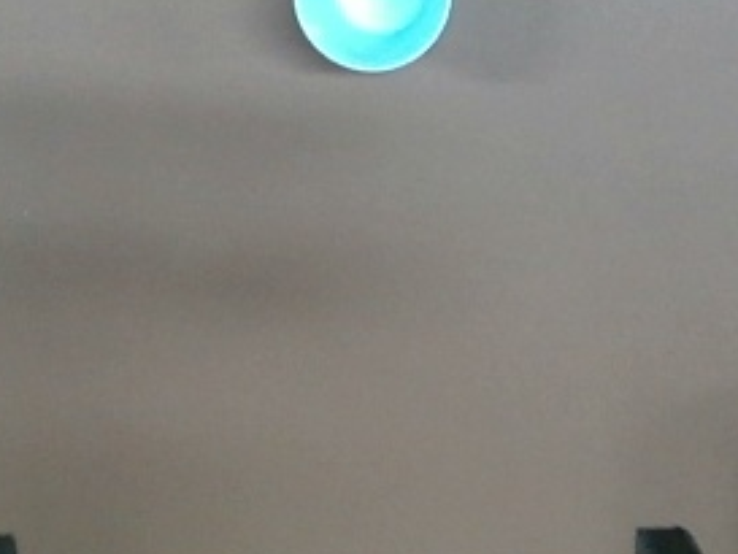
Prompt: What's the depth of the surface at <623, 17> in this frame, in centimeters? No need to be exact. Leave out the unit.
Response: 57

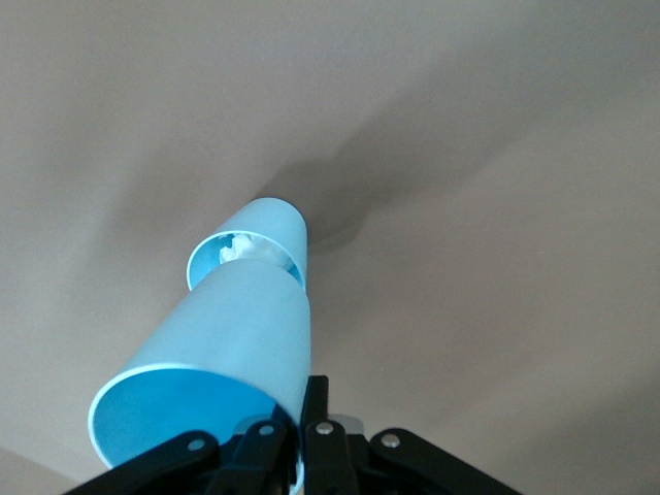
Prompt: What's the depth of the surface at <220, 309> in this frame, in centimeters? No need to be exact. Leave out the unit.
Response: 14

